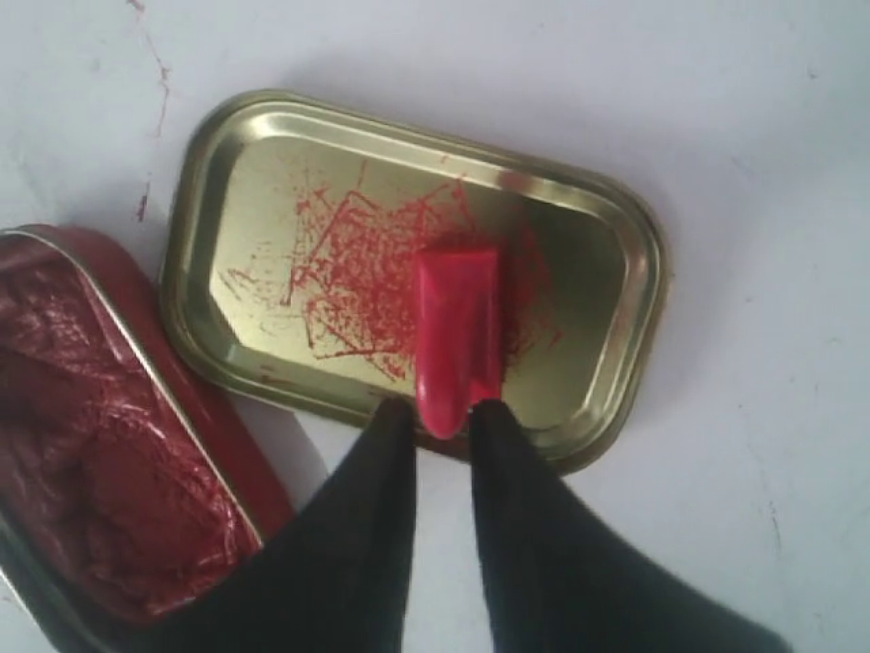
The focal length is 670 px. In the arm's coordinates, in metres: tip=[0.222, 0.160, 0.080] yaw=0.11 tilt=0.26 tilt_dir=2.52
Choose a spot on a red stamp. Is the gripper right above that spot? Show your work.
Red stamp: pixel (460, 327)
Going straight down, the gripper lands at: (464, 423)
Offset right in the picture: about -0.003 m
Offset up in the picture: about 0.019 m
Picture right, in the arm's axes = (cos(yaw), sin(yaw)) = (cos(0.11), sin(0.11)) = (0.994, 0.110)
Picture up, in the arm's axes = (-sin(yaw), cos(yaw)) = (-0.110, 0.994)
Move = offset right * picture right + offset up * picture up = -0.003 * (0.994, 0.110) + 0.019 * (-0.110, 0.994) = (-0.005, 0.019) m
New position = tip + move = (0.222, 0.160) + (-0.005, 0.019) = (0.217, 0.179) m
Length of the move = sqrt((-0.005)^2 + 0.019^2) = 0.01965 m
Lined up (within 0.02 m)? 0.01965 < 0.02, so yes
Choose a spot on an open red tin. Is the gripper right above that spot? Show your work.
Open red tin: pixel (239, 457)
Going straight down, the gripper lands at: (464, 423)
Offset right in the picture: about -0.071 m
Offset up in the picture: about -0.030 m
Picture right, in the arm's axes = (cos(yaw), sin(yaw)) = (cos(0.11), sin(0.11)) = (0.994, 0.110)
Picture up, in the arm's axes = (-sin(yaw), cos(yaw)) = (-0.110, 0.994)
Move = offset right * picture right + offset up * picture up = -0.071 * (0.994, 0.110) + (-0.030) * (-0.110, 0.994) = (-0.067, -0.038) m
New position = tip + move = (0.222, 0.160) + (-0.067, -0.038) = (0.155, 0.122) m
Length of the move = sqrt((-0.067)^2 + (-0.038)^2) = 0.077 m
Lined up (within 0.02 m)? 0.077 >= 0.02, so no
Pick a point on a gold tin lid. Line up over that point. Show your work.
Gold tin lid: pixel (260, 189)
Going straight down, the gripper lands at: (464, 423)
Offset right in the picture: about -0.067 m
Offset up in the picture: about 0.049 m
Picture right, in the arm's axes = (cos(yaw), sin(yaw)) = (cos(0.11), sin(0.11)) = (0.994, 0.110)
Picture up, in the arm's axes = (-sin(yaw), cos(yaw)) = (-0.110, 0.994)
Move = offset right * picture right + offset up * picture up = -0.067 * (0.994, 0.110) + 0.049 * (-0.110, 0.994) = (-0.072, 0.041) m
New position = tip + move = (0.222, 0.160) + (-0.072, 0.041) = (0.150, 0.201) m
Length of the move = sqrt((-0.072)^2 + 0.041^2) = 0.083 m
Lined up to begin with (within 0.02 m)? 0.083 >= 0.02, so no
